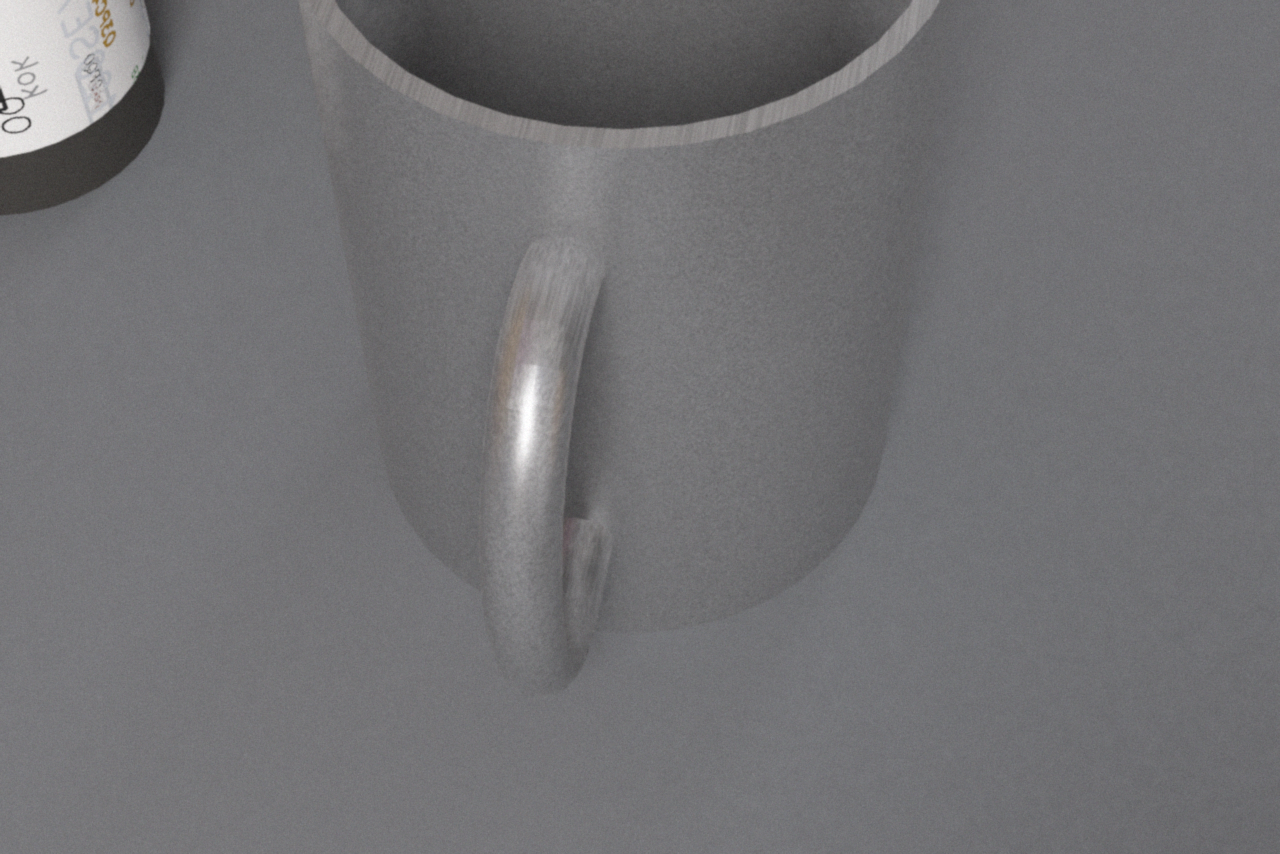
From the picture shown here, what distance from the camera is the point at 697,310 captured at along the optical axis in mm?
267

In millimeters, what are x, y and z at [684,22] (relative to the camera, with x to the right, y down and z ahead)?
(7, -64, 335)

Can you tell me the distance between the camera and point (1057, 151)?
0.389m

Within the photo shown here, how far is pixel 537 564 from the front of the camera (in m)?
0.252

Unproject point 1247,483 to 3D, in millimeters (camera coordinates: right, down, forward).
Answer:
(99, 9, 347)

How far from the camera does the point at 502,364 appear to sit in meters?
0.245

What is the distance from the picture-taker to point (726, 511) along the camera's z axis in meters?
0.307

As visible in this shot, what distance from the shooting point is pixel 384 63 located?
249 mm

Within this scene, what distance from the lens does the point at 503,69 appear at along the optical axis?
1.106 ft

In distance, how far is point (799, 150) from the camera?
249mm

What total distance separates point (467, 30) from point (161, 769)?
121mm

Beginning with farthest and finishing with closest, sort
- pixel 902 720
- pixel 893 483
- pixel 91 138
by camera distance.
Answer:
pixel 91 138
pixel 893 483
pixel 902 720

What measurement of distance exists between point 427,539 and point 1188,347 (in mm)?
133

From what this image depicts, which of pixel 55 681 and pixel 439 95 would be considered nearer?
pixel 439 95

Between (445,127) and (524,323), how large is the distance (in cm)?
2.4

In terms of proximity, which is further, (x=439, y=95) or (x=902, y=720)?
(x=902, y=720)

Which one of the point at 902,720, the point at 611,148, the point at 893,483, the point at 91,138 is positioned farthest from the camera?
the point at 91,138

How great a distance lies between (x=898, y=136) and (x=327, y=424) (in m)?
0.128

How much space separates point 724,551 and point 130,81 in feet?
0.473

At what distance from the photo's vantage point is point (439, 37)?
12.66 inches

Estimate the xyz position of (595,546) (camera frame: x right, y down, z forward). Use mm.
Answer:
(-6, 17, 305)

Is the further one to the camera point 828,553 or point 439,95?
point 828,553
